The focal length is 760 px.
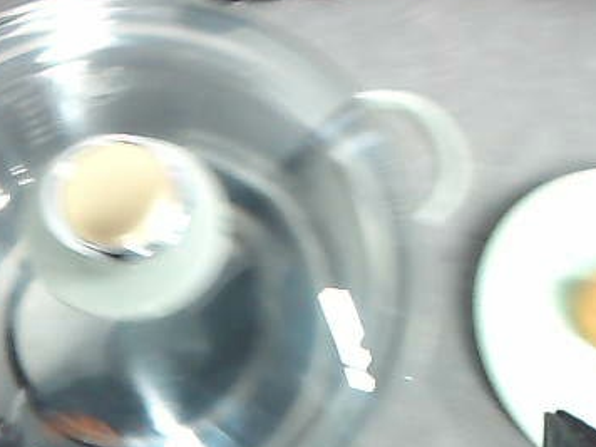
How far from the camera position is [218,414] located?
0.390 meters

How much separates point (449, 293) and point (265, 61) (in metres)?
0.196

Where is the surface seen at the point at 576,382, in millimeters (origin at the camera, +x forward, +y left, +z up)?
(451, -166, -95)

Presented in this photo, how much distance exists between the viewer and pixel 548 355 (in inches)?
17.93

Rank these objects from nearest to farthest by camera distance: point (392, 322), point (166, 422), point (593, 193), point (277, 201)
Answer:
1. point (392, 322)
2. point (166, 422)
3. point (277, 201)
4. point (593, 193)

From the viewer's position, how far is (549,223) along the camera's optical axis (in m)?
0.489

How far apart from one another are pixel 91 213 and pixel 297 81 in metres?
0.135

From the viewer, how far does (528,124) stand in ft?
1.688

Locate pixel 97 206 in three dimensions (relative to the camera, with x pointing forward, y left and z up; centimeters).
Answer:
(25.1, 6.6, 0.5)

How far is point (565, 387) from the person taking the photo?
449 millimetres

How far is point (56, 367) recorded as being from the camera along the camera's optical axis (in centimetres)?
38.5

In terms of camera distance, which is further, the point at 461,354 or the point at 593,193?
the point at 593,193

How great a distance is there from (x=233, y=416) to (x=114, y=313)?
0.141 meters

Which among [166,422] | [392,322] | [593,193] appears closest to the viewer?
[392,322]

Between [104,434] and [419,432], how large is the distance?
0.572 ft

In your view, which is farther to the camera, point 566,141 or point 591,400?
point 566,141

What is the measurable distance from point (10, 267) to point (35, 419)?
0.079 meters

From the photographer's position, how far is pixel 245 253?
42.3 centimetres

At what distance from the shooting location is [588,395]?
1.473ft

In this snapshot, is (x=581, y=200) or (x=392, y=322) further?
(x=581, y=200)

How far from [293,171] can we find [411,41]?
7.30 inches

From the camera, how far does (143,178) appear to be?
0.256m

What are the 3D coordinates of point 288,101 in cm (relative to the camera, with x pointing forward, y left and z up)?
(35.6, 0.4, 5.7)
